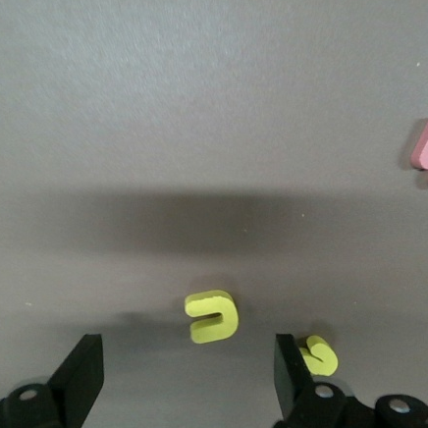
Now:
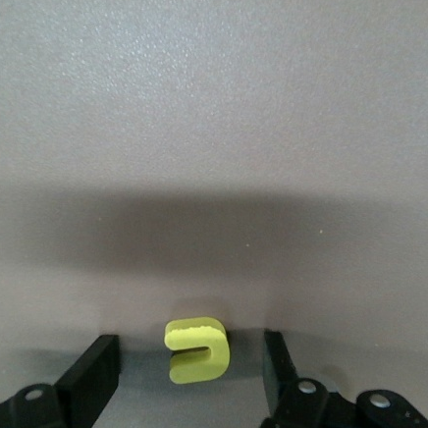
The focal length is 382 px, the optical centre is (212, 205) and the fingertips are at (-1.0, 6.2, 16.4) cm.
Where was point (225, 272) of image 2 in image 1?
[228, 253]
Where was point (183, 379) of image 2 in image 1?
[202, 339]
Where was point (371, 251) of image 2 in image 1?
[345, 228]
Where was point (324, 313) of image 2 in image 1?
[312, 281]
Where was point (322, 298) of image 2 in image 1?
[309, 269]
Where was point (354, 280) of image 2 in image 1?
[334, 252]
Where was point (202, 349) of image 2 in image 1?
[216, 315]
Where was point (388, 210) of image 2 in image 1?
[356, 194]
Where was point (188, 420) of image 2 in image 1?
[209, 373]
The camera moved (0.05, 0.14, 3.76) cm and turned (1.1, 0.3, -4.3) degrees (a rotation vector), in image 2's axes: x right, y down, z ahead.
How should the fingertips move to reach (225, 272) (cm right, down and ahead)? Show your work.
Match in image 1: (228, 253)
Lens distortion: small, but the point shifts too little to triangulate reliably
Depth by eye ≈ 14.7 cm
Right of the camera = (x − centre x) × depth ÷ focal length = (225 − 212) × 14.7 ÷ 382 = 0.5 cm
Down from the camera = (y − centre y) × depth ÷ focal length = (272 − 205) × 14.7 ÷ 382 = 2.6 cm
From the fingertips = (right, down, depth) − fingertips = (0.5, 2.6, 14.7) − (-1.0, 6.2, 16.4) = (1.5, -3.6, -1.7) cm
Between the fingers? no
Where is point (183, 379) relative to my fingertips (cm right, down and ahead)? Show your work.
Match in image 1: (202, 339)
Lens distortion: small
Without the rotation = (202, 339) rotated by (-1.1, -0.3, 4.3) degrees = (190, 346)
Shift in y = 346 − 379 = -33 px
Pixels from centre = 346 − 205 = 141 px
Depth = (focal length × move down − pixels from centre × move ahead) ÷ shift = (382 × 0.14 − 141 × 3.76) ÷ (-33) = (53.48 − 530.16) ÷ (-33) = -476.68 ÷ (-33) = 14.4 cm
Right of the camera = (x − centre x) × depth ÷ focal length = (183 − 212) × 14.4 ÷ 382 = -1.1 cm
Down from the camera = (y − centre y) × depth ÷ focal length = (379 − 205) × 14.4 ÷ 382 = 6.6 cm
From the fingertips = (right, down, depth) − fingertips = (-1.1, 6.6, 14.4) − (-1.0, 6.2, 16.4) = (-0.1, 0.4, -2.0) cm
Between the fingers? yes
